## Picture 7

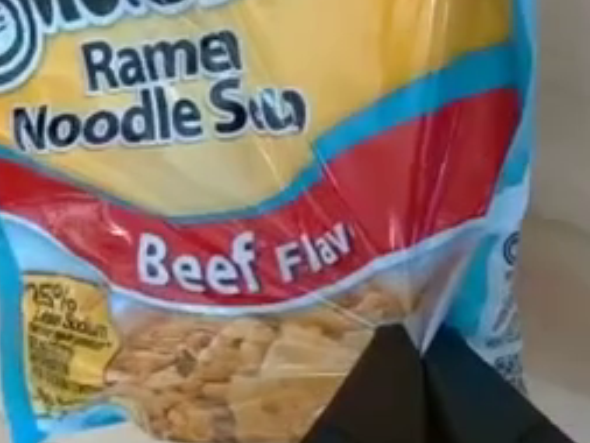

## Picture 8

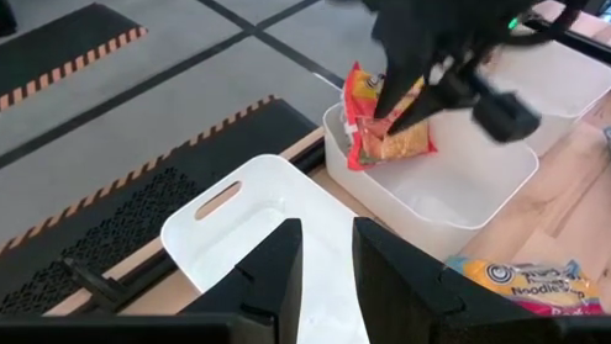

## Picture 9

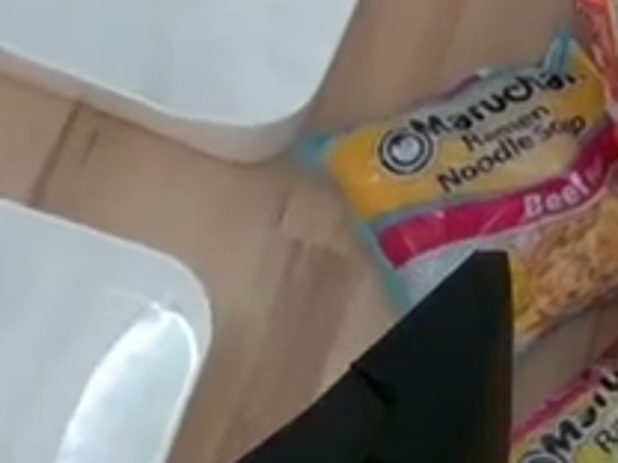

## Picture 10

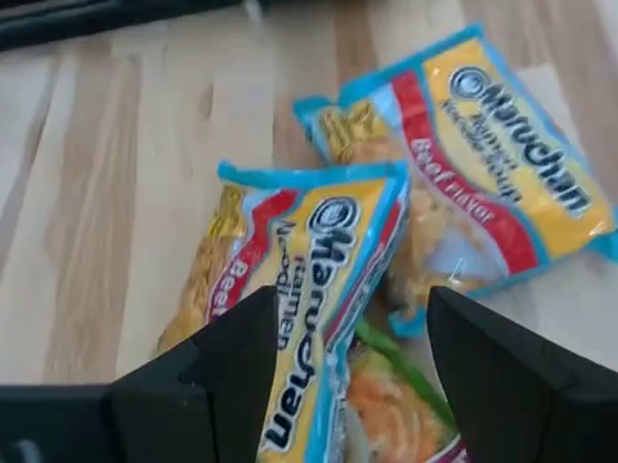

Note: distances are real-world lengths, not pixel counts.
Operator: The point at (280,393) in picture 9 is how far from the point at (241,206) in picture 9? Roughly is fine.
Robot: 76mm
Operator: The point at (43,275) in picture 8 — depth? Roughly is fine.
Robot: 681mm
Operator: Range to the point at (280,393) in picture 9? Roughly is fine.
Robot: 389mm
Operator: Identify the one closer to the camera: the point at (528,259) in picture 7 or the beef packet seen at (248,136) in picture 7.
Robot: the beef packet seen at (248,136) in picture 7
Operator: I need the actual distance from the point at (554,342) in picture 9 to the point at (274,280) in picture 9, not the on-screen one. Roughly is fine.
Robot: 116mm
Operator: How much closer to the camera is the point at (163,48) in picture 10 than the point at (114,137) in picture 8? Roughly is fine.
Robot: 1326mm
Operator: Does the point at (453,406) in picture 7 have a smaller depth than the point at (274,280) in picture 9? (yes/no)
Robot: yes
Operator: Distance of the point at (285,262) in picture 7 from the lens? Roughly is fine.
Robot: 112mm
